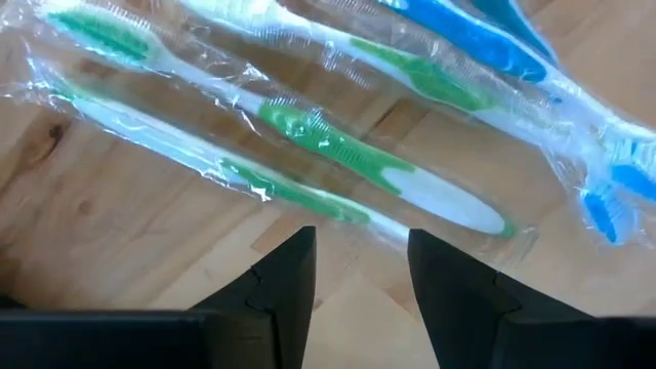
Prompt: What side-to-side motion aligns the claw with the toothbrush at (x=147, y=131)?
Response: Maybe 7.3 centimetres left.

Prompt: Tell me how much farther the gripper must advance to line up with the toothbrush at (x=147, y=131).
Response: Approx. 1.5 centimetres.

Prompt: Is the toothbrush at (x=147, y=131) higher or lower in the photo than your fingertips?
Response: The toothbrush at (x=147, y=131) is higher in the photo.

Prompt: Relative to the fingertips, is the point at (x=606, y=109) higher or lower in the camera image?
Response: In the camera image, the point at (x=606, y=109) appears higher than the fingertips.

